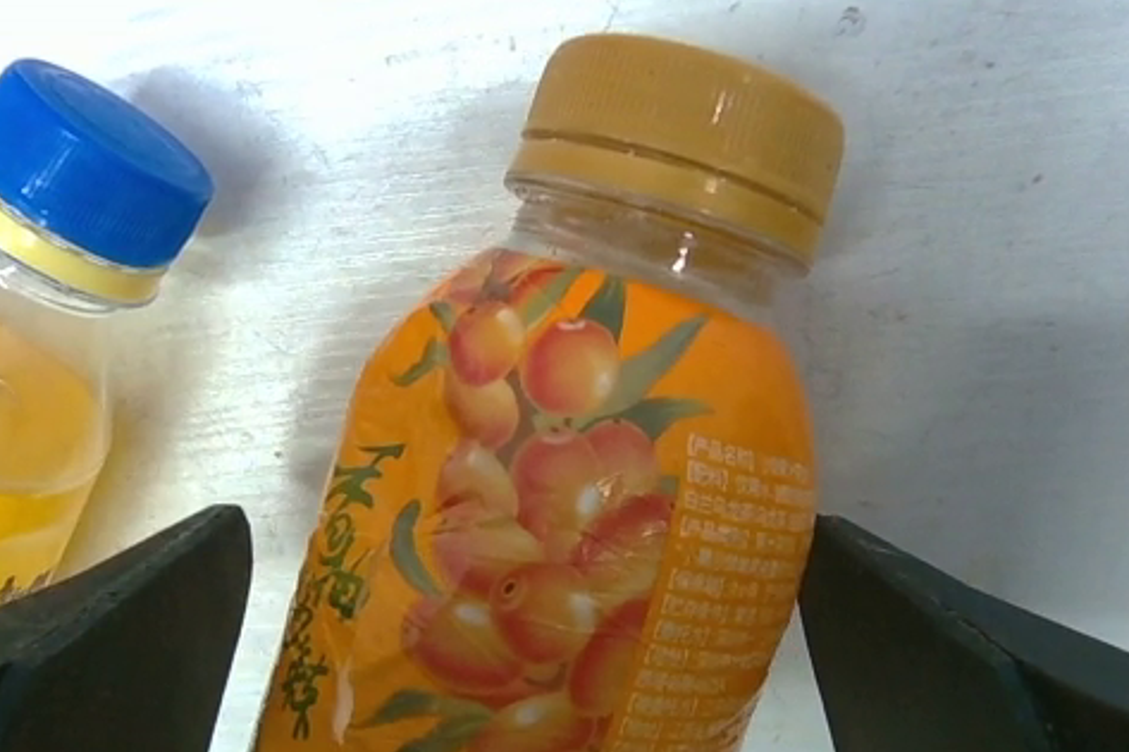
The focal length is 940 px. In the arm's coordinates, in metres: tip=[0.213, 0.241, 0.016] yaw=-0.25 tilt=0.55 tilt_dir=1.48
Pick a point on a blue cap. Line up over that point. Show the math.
Blue cap: at (56, 144)
Spot straight below the gripper: (523, 532)
Error right in the image ≈ -0.053 m
Error up in the image ≈ 0.060 m
Image right, in the arm's axes = (cos(yaw), sin(yaw)) = (cos(-0.25), sin(-0.25)) = (0.969, -0.247)
Image up, in the arm's axes = (-sin(yaw), cos(yaw)) = (0.247, 0.969)
Move = error right * image right + error up * image up = -0.053 * (0.969, -0.247) + 0.060 * (0.247, 0.969) = (-0.037, 0.071) m
Goal = tip + move = (0.213, 0.241) + (-0.037, 0.071) = (0.176, 0.312) m
Length of the move = sqrt((-0.037)^2 + 0.071^2) = 0.080 m
Lined up before the move (within 0.02 m)? 0.080 >= 0.02, so no
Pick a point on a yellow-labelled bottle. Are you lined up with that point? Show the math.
Yellow-labelled bottle: at (543, 602)
Spot straight below the gripper: (523, 532)
Error right in the image ≈ 0.008 m
Error up in the image ≈ 0.013 m (measured in the arm's xy plane; from this camera angle, the point appears below the landing spot)
Image right, in the arm's axes = (cos(yaw), sin(yaw)) = (cos(-0.25), sin(-0.25)) = (0.969, -0.247)
Image up, in the arm's axes = (-sin(yaw), cos(yaw)) = (0.247, 0.969)
Move = error right * image right + error up * image up = 0.008 * (0.969, -0.247) + 0.013 * (0.247, 0.969) = (0.011, 0.011) m
Goal = tip + move = (0.213, 0.241) + (0.011, 0.011) = (0.224, 0.252) m
Length of the move = sqrt(0.011^2 + 0.011^2) = 0.016 m
Lined up (within 0.02 m)? 0.016 < 0.02, so yes
